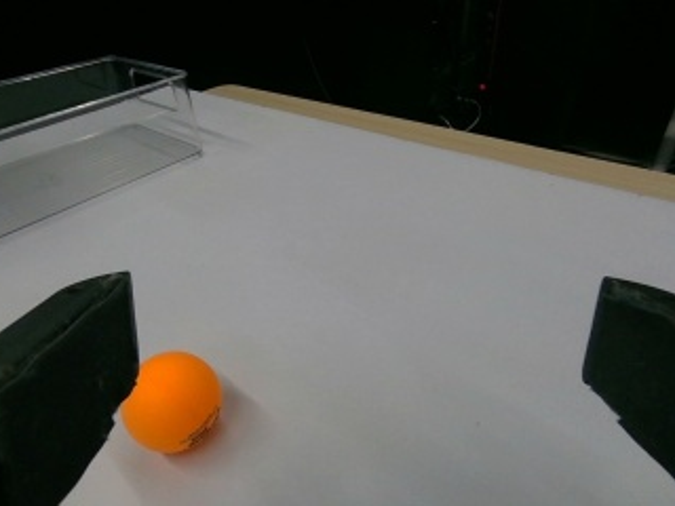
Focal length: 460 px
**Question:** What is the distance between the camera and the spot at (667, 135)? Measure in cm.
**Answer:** 137.3 centimetres

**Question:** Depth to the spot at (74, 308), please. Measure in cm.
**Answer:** 7.0 centimetres

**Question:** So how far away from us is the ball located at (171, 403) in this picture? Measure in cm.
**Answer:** 17.1 centimetres

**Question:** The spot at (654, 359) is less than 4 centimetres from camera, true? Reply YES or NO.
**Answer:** NO

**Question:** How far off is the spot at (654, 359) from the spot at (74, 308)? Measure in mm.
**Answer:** 90 millimetres

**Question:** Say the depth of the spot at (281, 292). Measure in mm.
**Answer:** 273 millimetres

